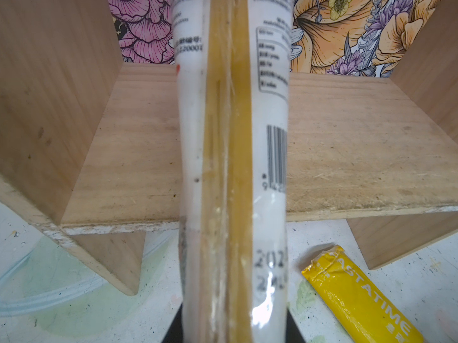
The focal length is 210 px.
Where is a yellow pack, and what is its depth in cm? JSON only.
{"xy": [389, 340], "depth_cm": 27.4}
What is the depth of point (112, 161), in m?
0.166
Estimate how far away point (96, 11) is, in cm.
18.8
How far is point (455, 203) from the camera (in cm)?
18.3
